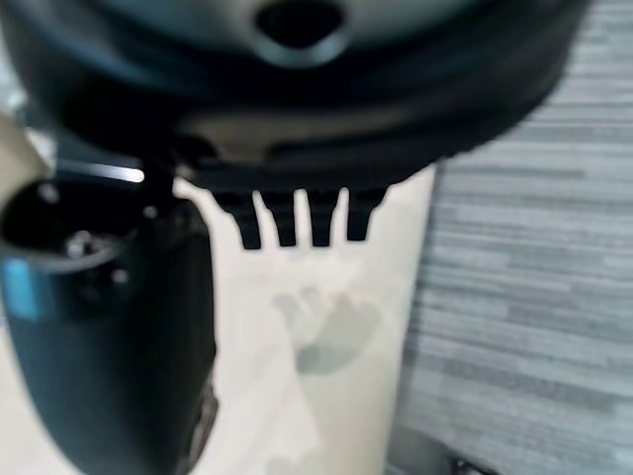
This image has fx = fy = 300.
the spot at column 18, row 250 z-depth:
2.3 inches
further back: the spot at column 98, row 296 or the spot at column 175, row 391:
the spot at column 175, row 391
the spot at column 45, row 334 depth value:
2.3 inches
est. distance the spot at column 18, row 250 to the spot at column 45, row 334:
0.7 inches
